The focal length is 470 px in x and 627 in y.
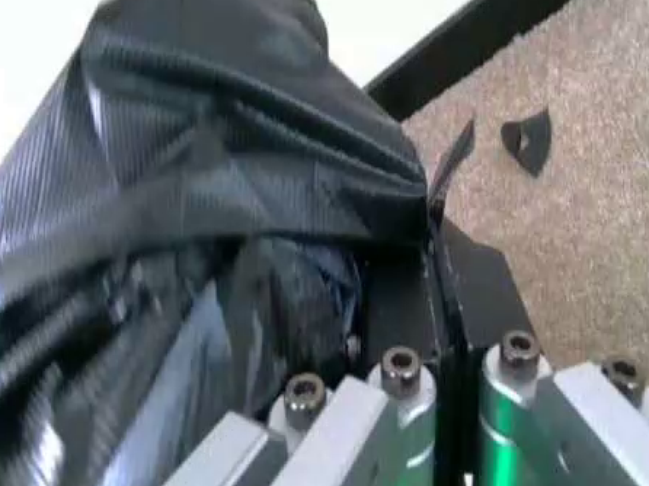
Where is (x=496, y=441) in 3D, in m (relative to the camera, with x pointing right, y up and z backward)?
(0.033, -0.028, -0.087)

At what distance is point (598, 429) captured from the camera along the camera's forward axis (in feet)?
0.21

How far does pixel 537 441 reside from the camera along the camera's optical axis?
0.267 feet

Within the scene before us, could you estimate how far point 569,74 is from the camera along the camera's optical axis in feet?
1.28

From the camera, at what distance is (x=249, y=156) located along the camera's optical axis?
0.374 feet

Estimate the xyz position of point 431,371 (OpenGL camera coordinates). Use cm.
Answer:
(2.1, -1.9, -9.2)

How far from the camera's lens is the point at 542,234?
35.2cm

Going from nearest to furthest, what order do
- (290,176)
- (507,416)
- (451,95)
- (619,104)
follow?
1. (507,416)
2. (290,176)
3. (619,104)
4. (451,95)

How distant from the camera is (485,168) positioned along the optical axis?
418 mm

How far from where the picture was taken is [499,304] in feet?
0.33

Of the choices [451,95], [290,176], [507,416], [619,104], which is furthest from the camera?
[451,95]

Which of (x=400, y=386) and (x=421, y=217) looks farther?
(x=421, y=217)

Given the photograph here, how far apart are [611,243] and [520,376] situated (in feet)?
0.92

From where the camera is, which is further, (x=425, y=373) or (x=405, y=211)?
(x=405, y=211)

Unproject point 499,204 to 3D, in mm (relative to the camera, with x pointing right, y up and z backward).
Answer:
(151, 25, -391)

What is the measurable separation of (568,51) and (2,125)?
618mm

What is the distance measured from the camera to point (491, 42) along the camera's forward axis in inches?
18.06

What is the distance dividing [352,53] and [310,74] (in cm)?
39.1

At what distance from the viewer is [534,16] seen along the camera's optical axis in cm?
43.6

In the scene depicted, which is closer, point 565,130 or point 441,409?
point 441,409

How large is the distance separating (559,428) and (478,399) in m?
0.02

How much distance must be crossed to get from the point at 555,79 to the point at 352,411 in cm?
40.3
